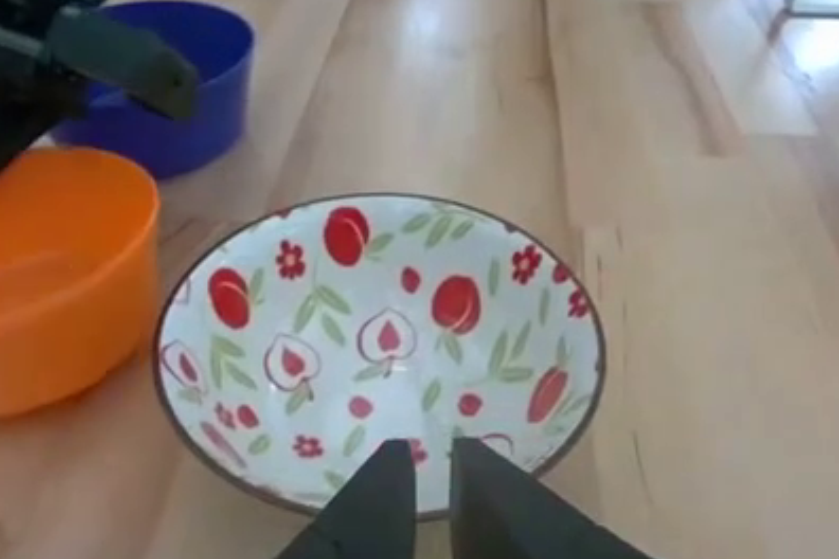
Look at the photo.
Query: Please report the distance between the fingertips and the white red-patterned mini bowl at [382, 346]. Tell me briefly.
Result: 131 millimeters away.
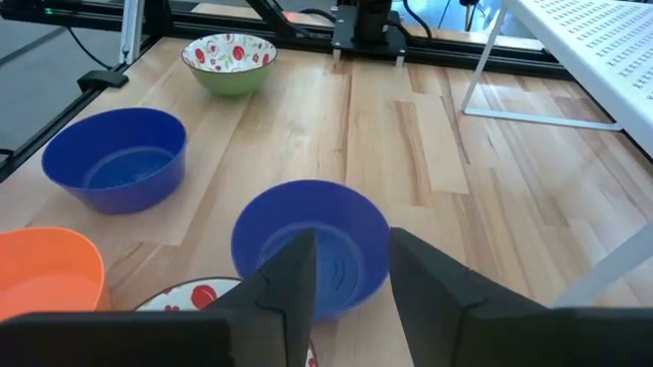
Query: Please report the distance between the fingertips and the blue bowl at [345, 245]. Tell me briefly.
Result: 189 millimeters away.
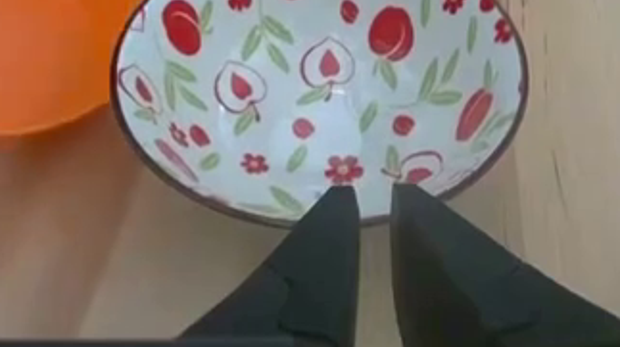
Query: Please report the distance between the fingertips and the white red-speckled bowl at [321, 71]. Tell me briefly.
Result: 130 millimeters away.
